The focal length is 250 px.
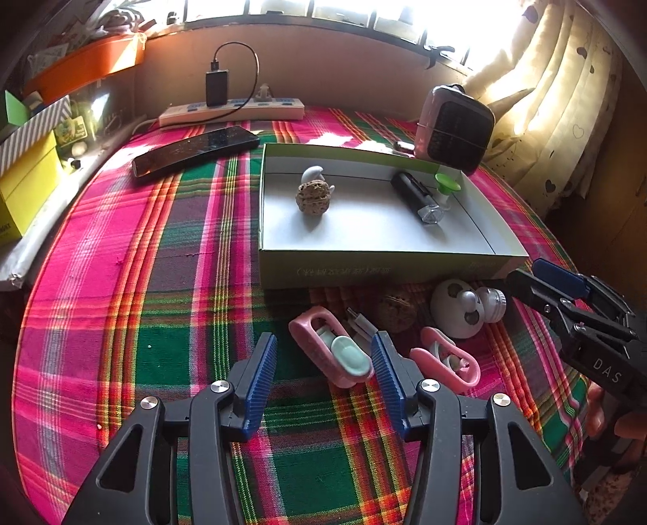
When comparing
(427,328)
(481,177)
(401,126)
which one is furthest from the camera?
(401,126)

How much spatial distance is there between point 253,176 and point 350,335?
0.185 meters

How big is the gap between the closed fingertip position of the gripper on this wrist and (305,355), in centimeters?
1.5

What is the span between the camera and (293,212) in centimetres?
20.4

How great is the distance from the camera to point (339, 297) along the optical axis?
16.2cm

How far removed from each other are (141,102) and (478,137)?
26.77 inches

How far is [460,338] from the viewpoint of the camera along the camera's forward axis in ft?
0.493

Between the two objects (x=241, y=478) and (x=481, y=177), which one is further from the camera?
(x=481, y=177)

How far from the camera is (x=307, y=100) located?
18.42 inches

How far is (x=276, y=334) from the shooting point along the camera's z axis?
0.140 meters

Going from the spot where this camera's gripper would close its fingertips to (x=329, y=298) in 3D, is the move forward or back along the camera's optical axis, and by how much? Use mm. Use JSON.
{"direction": "forward", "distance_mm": 30}

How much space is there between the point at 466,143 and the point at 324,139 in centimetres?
21.2

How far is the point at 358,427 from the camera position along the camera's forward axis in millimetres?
114

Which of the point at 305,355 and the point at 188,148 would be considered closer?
the point at 305,355

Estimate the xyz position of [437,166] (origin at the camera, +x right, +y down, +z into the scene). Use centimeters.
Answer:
(13.5, -12.9, 25.5)

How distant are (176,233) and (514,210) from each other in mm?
479

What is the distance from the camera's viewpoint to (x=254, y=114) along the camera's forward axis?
1.118 feet

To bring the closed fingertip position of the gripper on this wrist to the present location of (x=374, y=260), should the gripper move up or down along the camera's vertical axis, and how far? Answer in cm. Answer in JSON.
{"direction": "up", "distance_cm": 4.3}

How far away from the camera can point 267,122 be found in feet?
1.113

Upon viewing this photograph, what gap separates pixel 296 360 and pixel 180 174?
22.7 centimetres

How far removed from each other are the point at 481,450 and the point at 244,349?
123mm

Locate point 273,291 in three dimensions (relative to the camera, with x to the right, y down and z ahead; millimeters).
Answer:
(-32, 11, 157)

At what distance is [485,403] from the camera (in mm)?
67

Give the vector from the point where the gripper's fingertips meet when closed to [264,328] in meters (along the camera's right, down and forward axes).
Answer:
(-0.034, -0.003, 0.010)

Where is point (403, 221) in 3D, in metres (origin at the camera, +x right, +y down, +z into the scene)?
(0.076, -0.051, 0.225)

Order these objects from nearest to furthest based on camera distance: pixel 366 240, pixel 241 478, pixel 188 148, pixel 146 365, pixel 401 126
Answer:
1. pixel 241 478
2. pixel 146 365
3. pixel 366 240
4. pixel 188 148
5. pixel 401 126

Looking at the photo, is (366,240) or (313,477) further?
(366,240)
